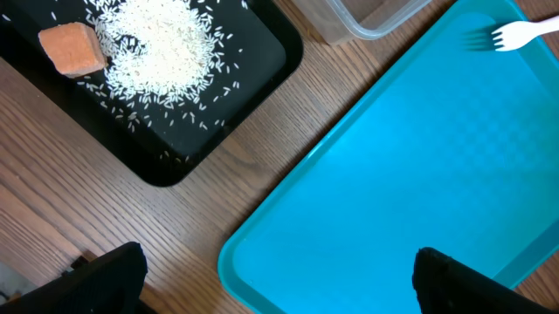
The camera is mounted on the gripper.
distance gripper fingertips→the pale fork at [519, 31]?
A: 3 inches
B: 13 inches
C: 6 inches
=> B: 13 inches
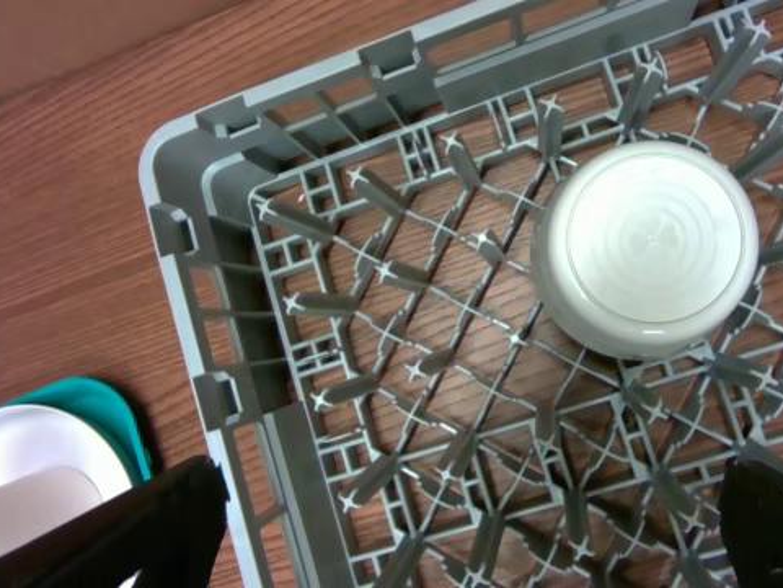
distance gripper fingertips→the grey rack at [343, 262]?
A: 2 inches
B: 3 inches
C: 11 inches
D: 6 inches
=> C: 11 inches
